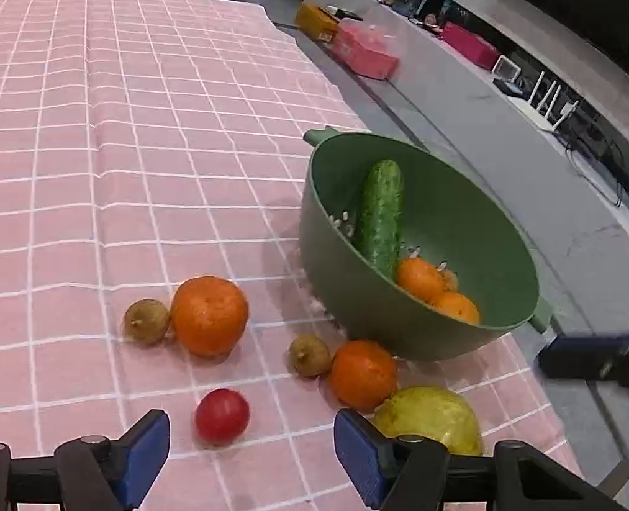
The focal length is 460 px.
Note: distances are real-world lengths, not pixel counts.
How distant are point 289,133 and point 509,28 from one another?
68.45 inches

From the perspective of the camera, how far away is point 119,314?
26.1cm

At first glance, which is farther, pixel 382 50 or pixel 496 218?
pixel 382 50

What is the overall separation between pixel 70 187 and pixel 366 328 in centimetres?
24.0

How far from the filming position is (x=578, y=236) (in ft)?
4.40

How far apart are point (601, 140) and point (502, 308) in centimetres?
150.2

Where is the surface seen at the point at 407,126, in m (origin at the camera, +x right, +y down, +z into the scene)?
(0.364, -0.499, 1.723)

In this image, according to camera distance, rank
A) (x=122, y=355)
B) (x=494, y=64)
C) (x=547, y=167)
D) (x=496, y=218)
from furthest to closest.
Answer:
1. (x=494, y=64)
2. (x=547, y=167)
3. (x=496, y=218)
4. (x=122, y=355)

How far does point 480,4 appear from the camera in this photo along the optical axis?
181.1cm

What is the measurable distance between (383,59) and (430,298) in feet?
6.03

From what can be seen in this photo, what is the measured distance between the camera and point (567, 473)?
7.8 centimetres

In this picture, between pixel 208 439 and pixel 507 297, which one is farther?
pixel 507 297

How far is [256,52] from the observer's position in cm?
64.1

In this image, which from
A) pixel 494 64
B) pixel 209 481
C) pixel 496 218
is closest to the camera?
pixel 209 481

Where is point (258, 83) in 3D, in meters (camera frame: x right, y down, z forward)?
(-0.066, -0.221, 0.561)

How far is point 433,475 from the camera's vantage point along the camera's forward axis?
8.2 centimetres

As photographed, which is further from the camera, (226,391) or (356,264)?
(356,264)

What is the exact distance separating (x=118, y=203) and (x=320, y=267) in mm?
160

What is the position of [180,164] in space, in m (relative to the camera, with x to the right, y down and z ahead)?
(-0.113, -0.080, 0.383)

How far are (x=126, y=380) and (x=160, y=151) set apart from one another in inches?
8.81

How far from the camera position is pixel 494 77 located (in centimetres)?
174.4

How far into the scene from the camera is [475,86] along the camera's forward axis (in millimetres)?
1638

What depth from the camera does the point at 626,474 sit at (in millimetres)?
932
